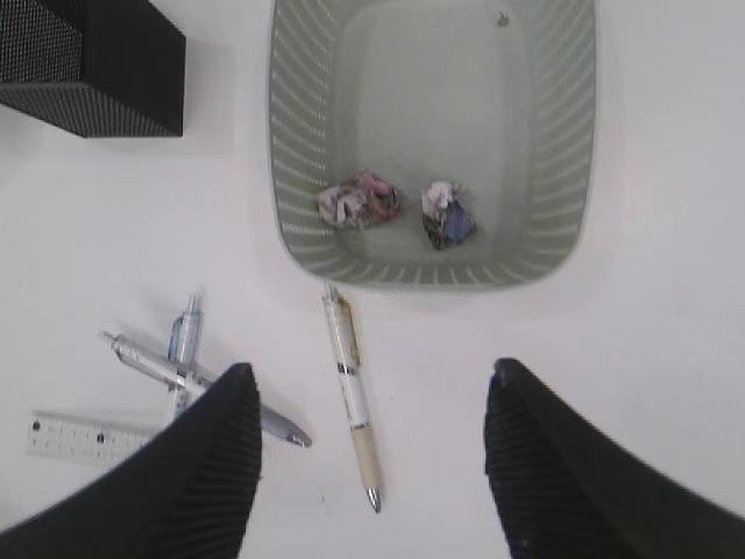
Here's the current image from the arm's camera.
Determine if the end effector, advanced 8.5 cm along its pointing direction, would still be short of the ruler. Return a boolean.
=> true
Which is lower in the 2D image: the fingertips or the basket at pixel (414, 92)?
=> the fingertips
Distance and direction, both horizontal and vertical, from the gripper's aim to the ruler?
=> left 20.4 cm, down 19.5 cm
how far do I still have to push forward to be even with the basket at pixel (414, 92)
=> roughly 27.7 cm
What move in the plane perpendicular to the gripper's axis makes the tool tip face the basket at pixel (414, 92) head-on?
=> right 3.4 cm, up 1.7 cm
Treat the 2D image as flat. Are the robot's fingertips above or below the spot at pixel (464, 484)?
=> above
